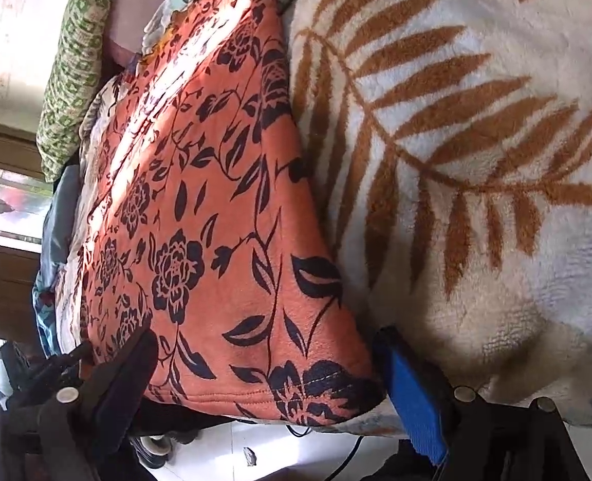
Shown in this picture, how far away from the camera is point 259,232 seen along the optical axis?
0.511 ft

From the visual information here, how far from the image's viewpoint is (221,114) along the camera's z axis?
21.9 cm

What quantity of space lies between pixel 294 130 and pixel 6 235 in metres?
1.507

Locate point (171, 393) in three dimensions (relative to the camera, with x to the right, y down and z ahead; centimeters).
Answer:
(-9.6, 12.2, 21.4)

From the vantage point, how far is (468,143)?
0.302 ft

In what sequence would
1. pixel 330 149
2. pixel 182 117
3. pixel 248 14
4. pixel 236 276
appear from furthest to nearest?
pixel 182 117
pixel 248 14
pixel 236 276
pixel 330 149

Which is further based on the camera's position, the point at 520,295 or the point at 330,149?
the point at 330,149

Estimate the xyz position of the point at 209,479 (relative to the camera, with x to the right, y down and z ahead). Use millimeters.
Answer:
(-250, 758, 759)

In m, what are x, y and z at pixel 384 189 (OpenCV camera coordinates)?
(0.032, -0.019, 0.112)

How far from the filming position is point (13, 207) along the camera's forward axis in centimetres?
100.2

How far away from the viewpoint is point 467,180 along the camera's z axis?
93 mm

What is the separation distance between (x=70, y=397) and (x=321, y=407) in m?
0.086

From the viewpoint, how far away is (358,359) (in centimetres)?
10.4

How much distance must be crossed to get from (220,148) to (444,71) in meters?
0.155

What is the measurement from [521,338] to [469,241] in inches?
1.43

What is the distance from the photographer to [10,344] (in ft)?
1.003

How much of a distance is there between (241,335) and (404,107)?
0.131 m

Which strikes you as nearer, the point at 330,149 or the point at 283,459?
the point at 330,149

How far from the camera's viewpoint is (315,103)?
0.441 ft

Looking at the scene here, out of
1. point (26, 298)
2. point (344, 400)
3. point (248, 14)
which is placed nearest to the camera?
point (344, 400)

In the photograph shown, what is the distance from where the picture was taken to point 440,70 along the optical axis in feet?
0.316

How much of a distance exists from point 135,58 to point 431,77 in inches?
29.08

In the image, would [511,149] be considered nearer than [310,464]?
Yes
